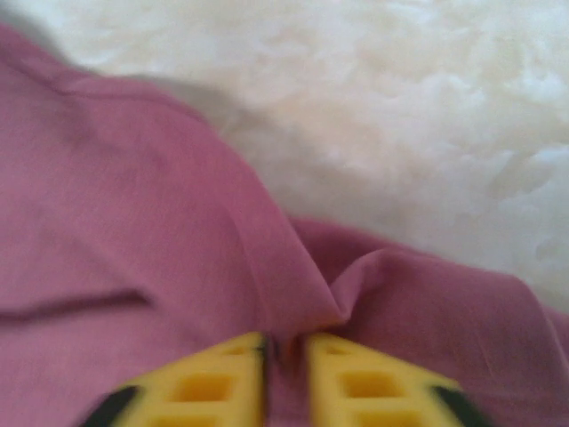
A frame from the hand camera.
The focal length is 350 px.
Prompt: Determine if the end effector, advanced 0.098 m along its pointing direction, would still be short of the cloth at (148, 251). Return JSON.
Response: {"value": false}

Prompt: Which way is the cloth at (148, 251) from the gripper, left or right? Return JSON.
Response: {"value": "left"}

